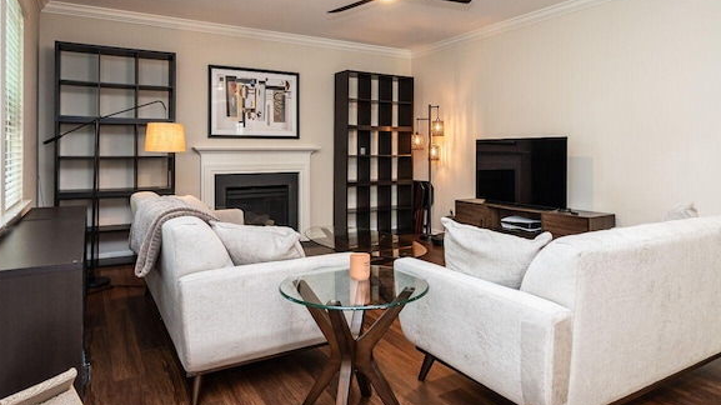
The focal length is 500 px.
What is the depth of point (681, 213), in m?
2.604
